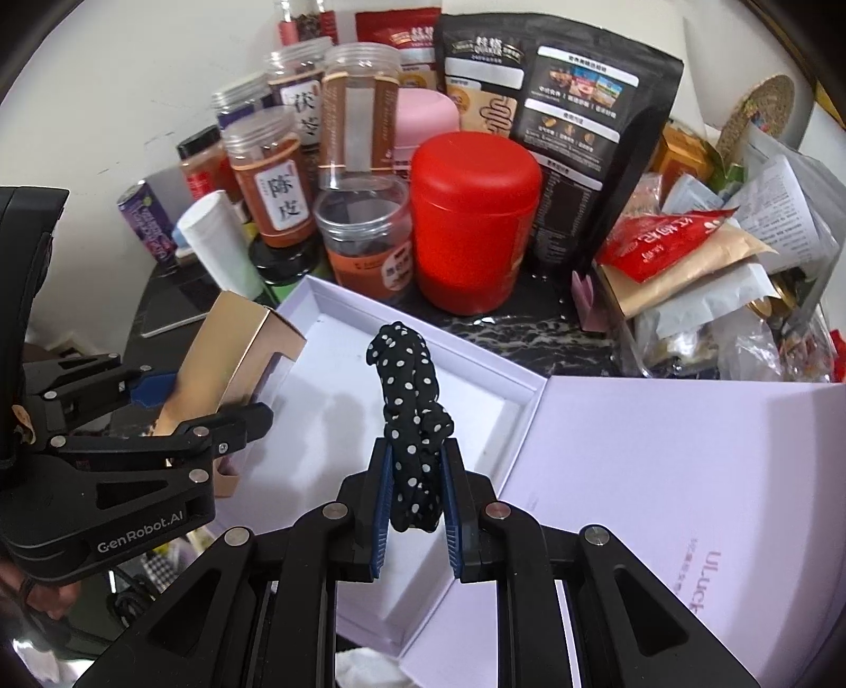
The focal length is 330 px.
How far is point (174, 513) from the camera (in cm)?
6.8
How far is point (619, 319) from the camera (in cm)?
25.3
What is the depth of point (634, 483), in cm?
13.1
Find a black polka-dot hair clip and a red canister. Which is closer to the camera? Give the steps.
Black polka-dot hair clip: pixel (418, 424), depth ~ 12.0 cm
Red canister: pixel (474, 184), depth ~ 18.9 cm
Depths: 12.0 < 18.9
Closer to the camera: black polka-dot hair clip
